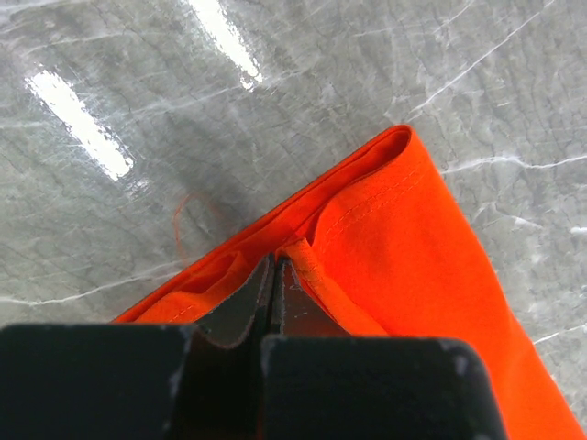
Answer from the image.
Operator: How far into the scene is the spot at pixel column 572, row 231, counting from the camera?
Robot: 20.8 centimetres
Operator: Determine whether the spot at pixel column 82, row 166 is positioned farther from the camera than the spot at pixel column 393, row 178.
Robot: nope
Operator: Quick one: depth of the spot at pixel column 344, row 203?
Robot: 16.3 centimetres
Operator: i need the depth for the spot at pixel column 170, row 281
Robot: 15.6 centimetres
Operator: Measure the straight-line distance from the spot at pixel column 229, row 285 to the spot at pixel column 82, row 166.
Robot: 7.4 centimetres
